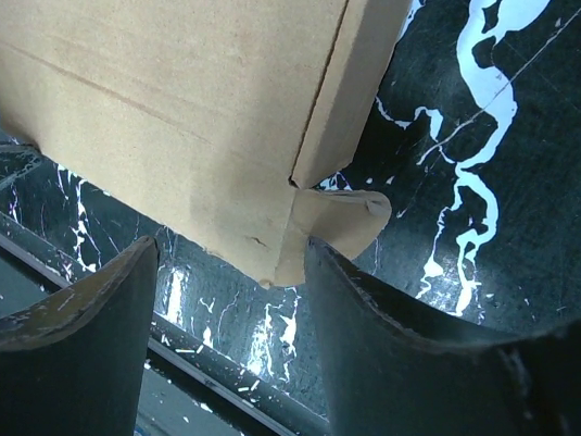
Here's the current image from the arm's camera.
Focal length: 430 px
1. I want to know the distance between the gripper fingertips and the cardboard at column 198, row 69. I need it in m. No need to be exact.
0.06 m.
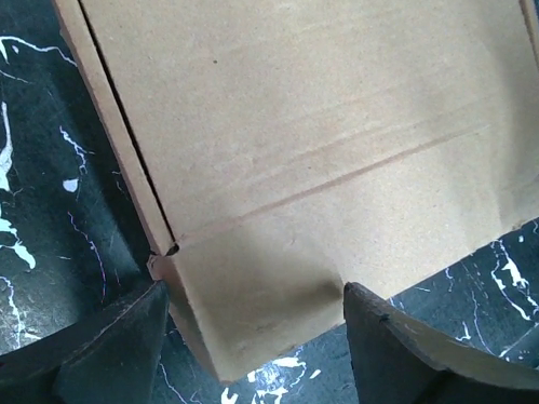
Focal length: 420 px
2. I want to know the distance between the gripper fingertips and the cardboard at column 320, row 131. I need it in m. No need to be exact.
0.06 m.
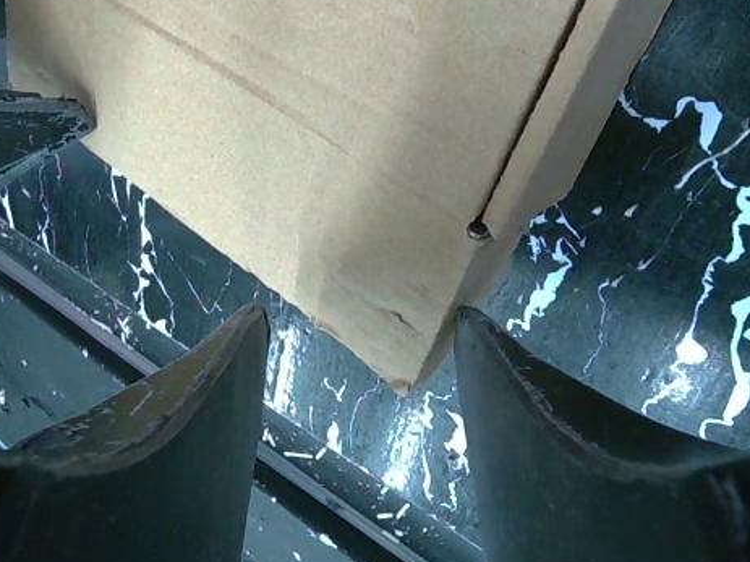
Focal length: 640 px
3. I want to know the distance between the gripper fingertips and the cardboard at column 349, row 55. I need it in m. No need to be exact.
0.06 m.
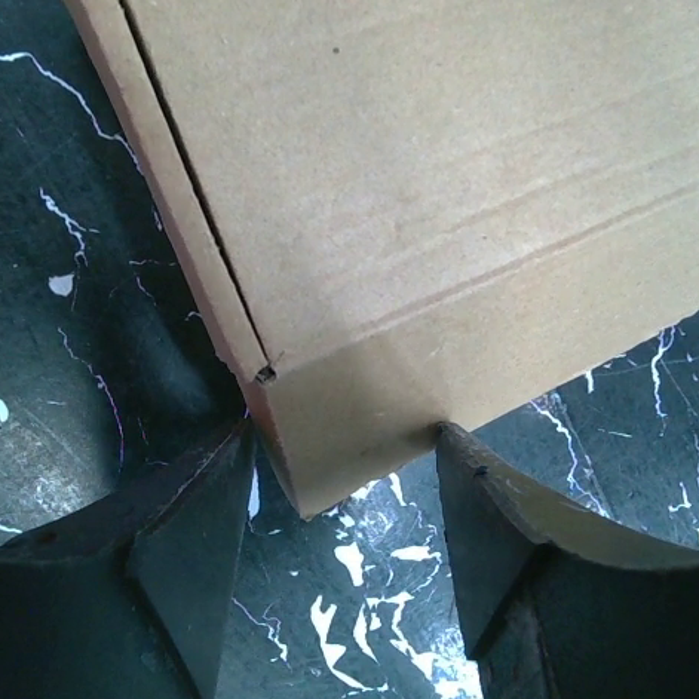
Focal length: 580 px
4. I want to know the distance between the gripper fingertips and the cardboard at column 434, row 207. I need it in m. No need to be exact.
0.06 m.
